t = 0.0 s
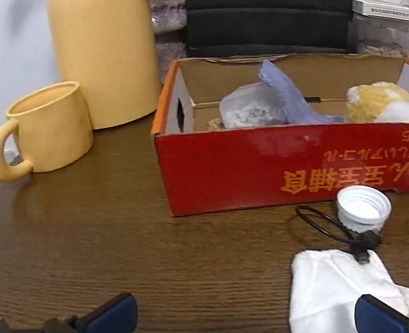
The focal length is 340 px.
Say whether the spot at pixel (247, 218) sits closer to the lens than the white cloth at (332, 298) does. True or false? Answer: False
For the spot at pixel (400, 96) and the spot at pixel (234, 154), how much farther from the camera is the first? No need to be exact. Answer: 58 millimeters
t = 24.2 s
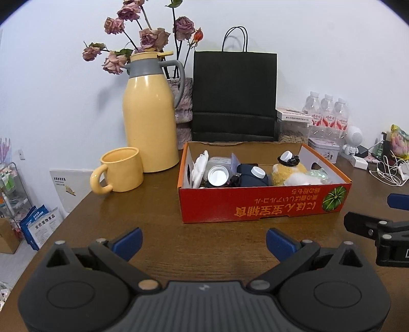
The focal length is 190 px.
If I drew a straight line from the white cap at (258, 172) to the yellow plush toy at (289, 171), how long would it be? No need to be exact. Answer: 63 millimeters
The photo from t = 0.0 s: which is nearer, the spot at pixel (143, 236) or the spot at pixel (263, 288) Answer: The spot at pixel (263, 288)
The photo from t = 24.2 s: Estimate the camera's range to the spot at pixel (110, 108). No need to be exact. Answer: 695 millimeters
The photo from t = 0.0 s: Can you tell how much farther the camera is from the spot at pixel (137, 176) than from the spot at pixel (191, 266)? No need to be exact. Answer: 105 millimeters
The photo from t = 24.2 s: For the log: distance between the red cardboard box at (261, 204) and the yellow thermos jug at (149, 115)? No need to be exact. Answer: 322 millimeters
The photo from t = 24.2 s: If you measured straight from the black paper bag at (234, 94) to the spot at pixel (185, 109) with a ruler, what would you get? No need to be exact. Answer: 158 millimeters
